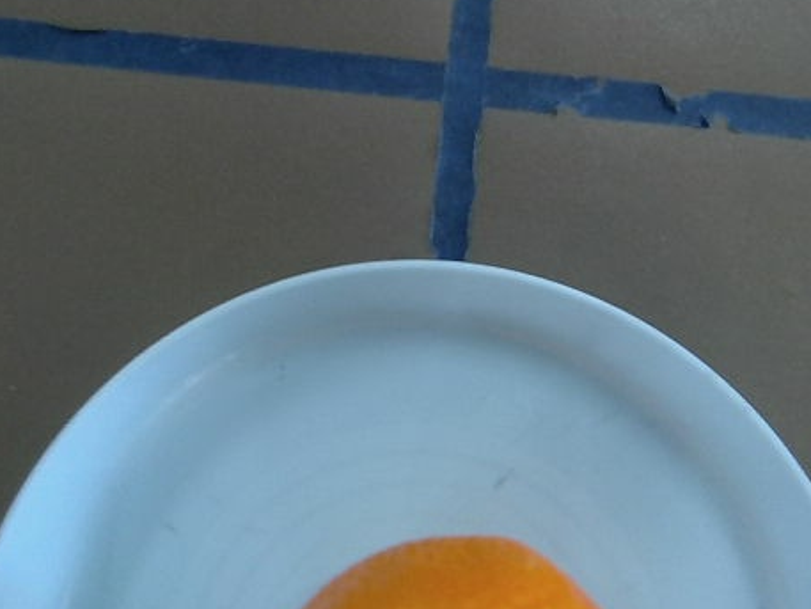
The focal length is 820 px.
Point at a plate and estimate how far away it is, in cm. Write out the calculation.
Pixel: (345, 412)
Opposite edges: (34, 472), (801, 472)
Apparent span = 801 - 34 = 767 px
True span ≈ 16.1 cm
Distance = focal length × true span / apparent span = 820 × 16.1 / 767 = 17.2 cm
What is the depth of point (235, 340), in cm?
18.1
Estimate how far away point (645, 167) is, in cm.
19.7
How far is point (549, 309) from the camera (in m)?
0.179
